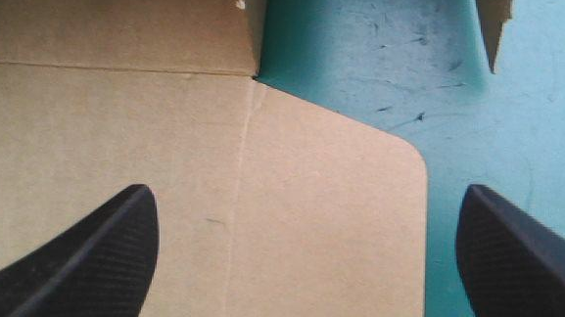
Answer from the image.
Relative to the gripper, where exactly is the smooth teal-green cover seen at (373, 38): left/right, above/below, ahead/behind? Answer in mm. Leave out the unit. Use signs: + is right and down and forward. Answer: [39, -7, 155]
